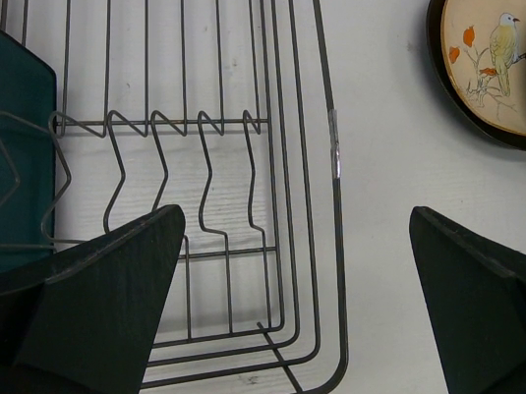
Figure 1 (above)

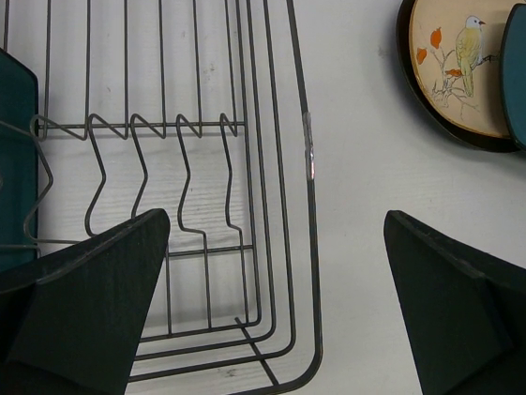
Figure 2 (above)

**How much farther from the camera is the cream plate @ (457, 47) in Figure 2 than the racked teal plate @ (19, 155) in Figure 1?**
6.3 in.

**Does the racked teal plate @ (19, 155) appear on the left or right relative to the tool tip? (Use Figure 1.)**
Left.

